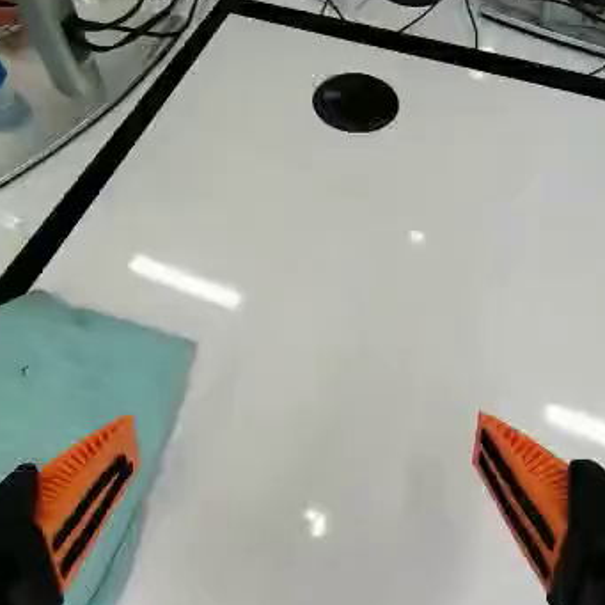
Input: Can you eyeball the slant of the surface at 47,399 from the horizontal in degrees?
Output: 7
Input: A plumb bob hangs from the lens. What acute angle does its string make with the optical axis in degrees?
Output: 29
